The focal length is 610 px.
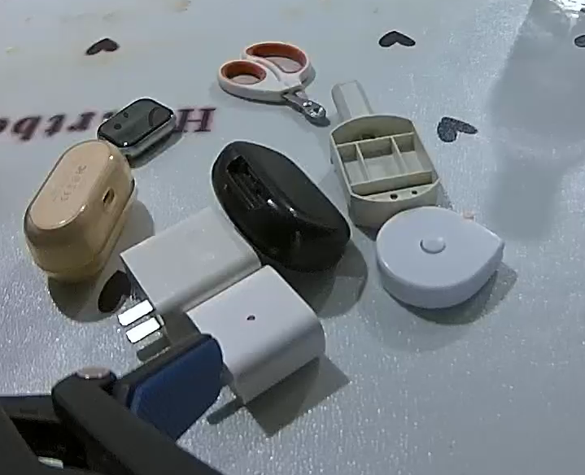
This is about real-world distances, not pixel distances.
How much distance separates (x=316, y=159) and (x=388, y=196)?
60mm

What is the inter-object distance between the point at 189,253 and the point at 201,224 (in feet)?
0.058

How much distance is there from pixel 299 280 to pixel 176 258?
60 millimetres

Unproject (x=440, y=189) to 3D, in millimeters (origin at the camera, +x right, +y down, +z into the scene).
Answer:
(78, -25, 313)

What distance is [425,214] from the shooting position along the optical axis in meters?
0.285

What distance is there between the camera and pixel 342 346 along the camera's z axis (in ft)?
0.848

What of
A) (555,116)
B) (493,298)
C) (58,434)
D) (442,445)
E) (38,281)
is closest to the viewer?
(58,434)

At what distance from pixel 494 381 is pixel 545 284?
0.061 m

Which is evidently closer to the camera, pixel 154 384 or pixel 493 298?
pixel 154 384

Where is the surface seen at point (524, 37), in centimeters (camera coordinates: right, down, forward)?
(17.9, -15.9, 43.4)

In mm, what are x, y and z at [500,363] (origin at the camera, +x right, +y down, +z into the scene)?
(87, 55, 244)

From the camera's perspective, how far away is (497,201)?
310mm

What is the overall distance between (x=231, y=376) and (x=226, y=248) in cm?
6.1

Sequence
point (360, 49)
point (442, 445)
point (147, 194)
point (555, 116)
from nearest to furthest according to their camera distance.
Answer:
point (442, 445)
point (147, 194)
point (555, 116)
point (360, 49)

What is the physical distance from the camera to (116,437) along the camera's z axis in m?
0.075

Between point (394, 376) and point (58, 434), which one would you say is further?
point (394, 376)

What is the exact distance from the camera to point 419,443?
0.735ft

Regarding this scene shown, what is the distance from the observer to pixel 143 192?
1.101 feet

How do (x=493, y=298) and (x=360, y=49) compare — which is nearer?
(x=493, y=298)

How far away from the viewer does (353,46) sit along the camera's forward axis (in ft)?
1.408

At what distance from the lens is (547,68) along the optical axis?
400mm

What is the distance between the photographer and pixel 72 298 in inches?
11.28

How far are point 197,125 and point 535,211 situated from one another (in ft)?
0.689
